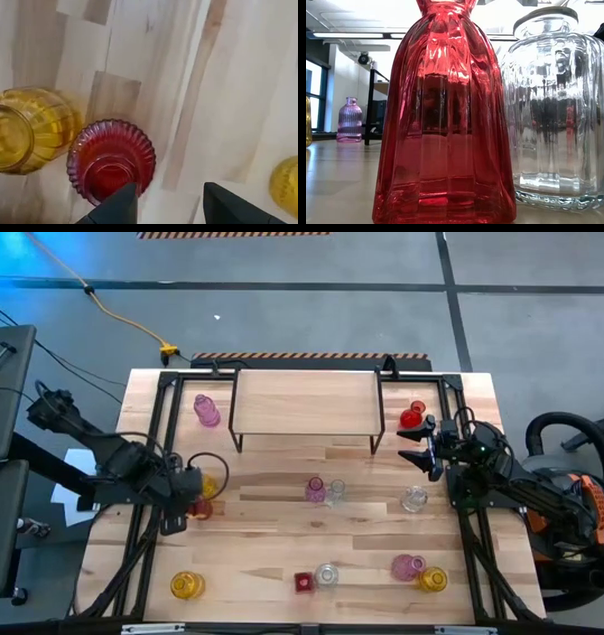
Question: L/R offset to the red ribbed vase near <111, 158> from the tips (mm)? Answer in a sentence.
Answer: Relative to the jaws, the side-to-side position of the red ribbed vase near <111, 158> is 30 mm to the left.

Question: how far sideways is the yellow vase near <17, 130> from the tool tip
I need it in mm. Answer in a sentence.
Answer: Measured left/right from the fingertips, the yellow vase near <17, 130> sits 83 mm to the left.

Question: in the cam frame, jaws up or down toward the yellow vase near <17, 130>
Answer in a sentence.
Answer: Aiming the end effector at the yellow vase near <17, 130> requires, in the camera image, a move up.

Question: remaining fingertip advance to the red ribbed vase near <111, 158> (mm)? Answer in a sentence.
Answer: The approach depth from the fingertips to the red ribbed vase near <111, 158> is about 33 mm.

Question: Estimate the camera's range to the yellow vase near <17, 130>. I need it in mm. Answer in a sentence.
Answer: Along the camera's viewing axis, the yellow vase near <17, 130> is 147 mm out.

